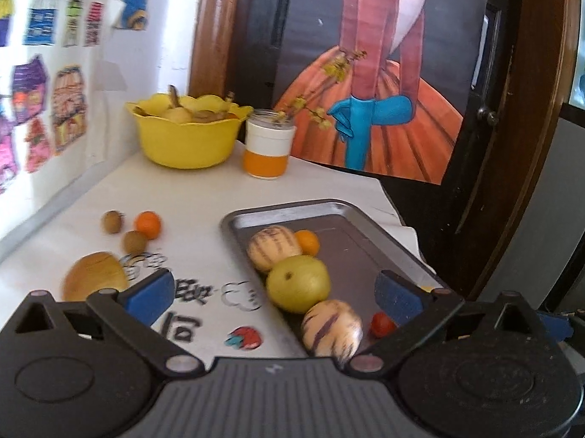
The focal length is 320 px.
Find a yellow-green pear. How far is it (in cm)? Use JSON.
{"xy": [297, 284], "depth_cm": 24.9}
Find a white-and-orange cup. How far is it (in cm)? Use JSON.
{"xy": [269, 151], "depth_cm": 51.3}
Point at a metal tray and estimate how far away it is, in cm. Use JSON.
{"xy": [361, 237], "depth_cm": 40.5}
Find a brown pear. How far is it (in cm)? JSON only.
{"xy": [96, 276], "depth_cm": 21.0}
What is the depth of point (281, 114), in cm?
47.8
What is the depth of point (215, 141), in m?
0.482
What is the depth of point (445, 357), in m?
0.054
